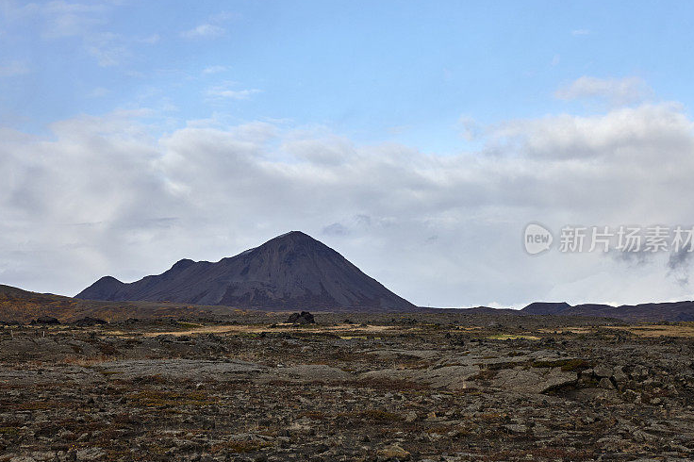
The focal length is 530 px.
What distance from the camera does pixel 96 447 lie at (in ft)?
57.6

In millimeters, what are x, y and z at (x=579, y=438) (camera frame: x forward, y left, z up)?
(19515, -8765, -7857)

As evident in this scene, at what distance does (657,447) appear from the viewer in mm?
17260

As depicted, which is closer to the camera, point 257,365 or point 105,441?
point 105,441

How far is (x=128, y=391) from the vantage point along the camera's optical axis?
31590 mm

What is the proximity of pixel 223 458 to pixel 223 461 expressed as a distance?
300 millimetres

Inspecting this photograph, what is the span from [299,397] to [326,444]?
12012mm

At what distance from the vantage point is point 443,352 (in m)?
57.1

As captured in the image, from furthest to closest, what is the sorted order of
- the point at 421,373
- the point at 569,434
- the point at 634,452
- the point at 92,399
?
the point at 421,373 → the point at 92,399 → the point at 569,434 → the point at 634,452

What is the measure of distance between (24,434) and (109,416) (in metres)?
4.33

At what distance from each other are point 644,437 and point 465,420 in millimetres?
7020

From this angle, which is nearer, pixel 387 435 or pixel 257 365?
pixel 387 435

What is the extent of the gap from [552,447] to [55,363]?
43332 millimetres

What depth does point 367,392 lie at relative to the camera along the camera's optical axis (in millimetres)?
32510

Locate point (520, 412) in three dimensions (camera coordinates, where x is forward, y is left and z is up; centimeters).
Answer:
(2507, -841, -879)

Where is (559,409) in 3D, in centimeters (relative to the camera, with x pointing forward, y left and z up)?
(2601, -1067, -899)

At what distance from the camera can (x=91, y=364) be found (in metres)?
46.4

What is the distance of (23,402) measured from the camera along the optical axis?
26255mm

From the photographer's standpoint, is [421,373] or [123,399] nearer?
[123,399]

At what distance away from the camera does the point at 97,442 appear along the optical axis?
1825cm

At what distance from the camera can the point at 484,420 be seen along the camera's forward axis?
75.8 ft

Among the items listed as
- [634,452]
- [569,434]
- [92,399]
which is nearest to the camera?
[634,452]

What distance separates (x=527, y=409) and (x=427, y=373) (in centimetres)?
1515
